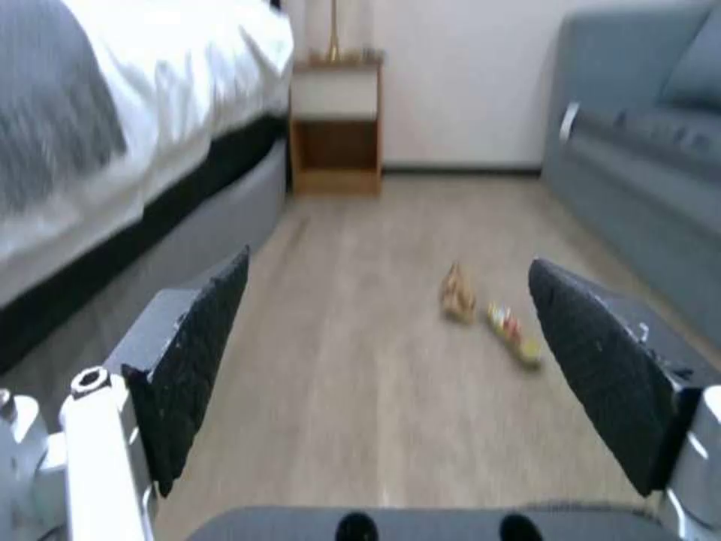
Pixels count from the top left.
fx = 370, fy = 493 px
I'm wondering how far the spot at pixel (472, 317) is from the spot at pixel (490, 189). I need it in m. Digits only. 0.972
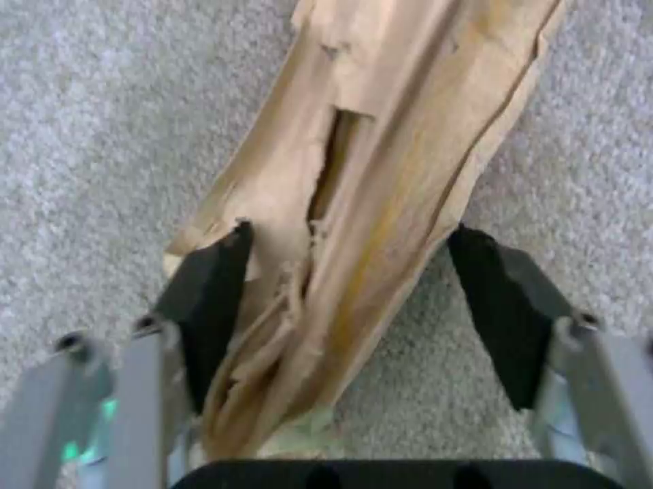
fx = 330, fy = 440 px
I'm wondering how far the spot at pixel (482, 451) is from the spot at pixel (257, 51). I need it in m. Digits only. 0.150
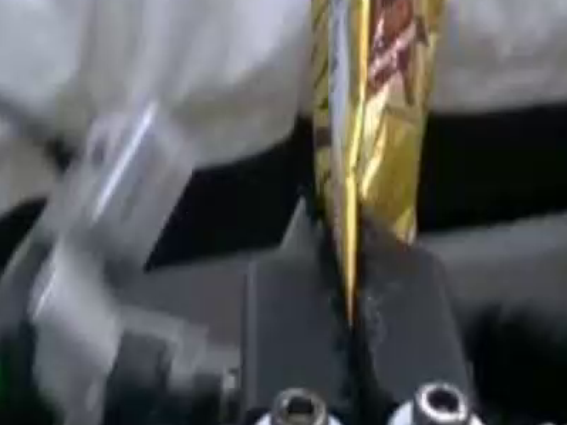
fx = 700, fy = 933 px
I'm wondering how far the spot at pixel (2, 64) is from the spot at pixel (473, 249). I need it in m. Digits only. 0.615
